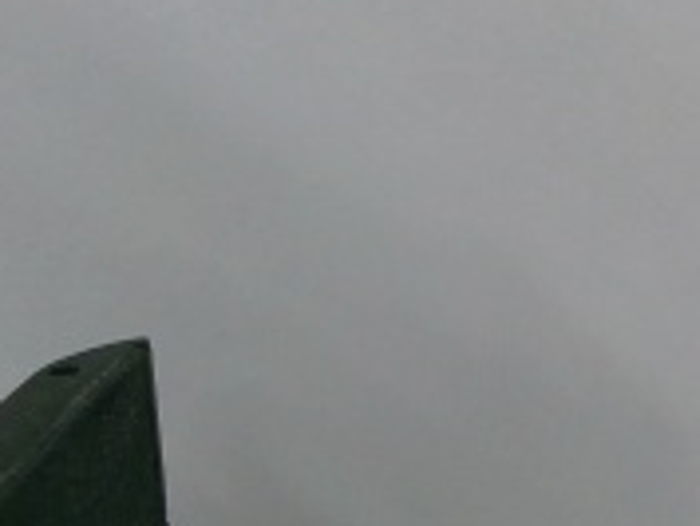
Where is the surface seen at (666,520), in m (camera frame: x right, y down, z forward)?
(0.062, 0.050, 0.161)

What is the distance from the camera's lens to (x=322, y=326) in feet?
0.477

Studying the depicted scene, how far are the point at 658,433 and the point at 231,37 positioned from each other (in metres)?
0.115

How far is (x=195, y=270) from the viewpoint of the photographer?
13.9 cm

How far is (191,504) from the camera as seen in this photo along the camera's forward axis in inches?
4.77

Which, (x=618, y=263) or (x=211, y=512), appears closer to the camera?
(x=211, y=512)

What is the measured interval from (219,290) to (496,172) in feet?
0.238

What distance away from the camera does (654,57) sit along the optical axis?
0.237 m

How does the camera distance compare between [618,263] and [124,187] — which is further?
[618,263]

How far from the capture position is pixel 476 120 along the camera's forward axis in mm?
188

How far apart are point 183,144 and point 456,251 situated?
5.5 centimetres

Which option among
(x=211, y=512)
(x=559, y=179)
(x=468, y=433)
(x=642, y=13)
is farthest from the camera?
(x=642, y=13)

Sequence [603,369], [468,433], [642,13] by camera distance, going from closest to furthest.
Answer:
[468,433] < [603,369] < [642,13]

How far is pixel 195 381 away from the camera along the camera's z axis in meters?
0.130

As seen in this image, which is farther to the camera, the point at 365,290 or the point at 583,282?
the point at 583,282

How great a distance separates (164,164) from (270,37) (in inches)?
1.57

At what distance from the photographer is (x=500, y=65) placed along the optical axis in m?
0.202

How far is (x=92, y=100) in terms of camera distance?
145 mm

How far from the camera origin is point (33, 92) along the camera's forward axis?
14.1 centimetres

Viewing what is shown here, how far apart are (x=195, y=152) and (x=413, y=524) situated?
2.83 inches

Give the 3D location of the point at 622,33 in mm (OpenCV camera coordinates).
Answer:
(75, -63, 235)

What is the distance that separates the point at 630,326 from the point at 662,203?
4.2 cm

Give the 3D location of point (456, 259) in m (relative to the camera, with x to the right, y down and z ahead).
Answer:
(0.021, -0.001, 0.167)
